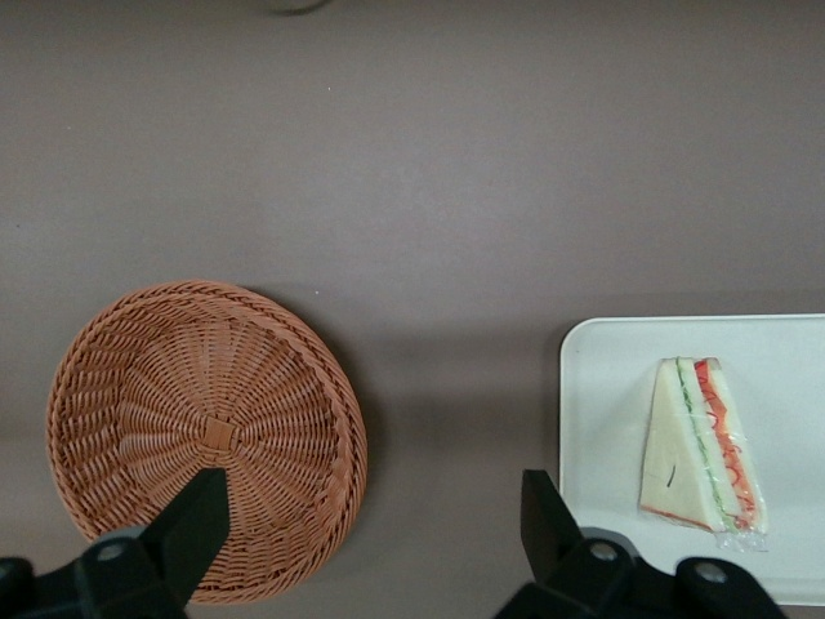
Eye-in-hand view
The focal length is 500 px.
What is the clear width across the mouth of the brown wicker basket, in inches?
10
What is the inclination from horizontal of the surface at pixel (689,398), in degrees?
51
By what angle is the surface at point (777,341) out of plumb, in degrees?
90
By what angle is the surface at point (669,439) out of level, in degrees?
85
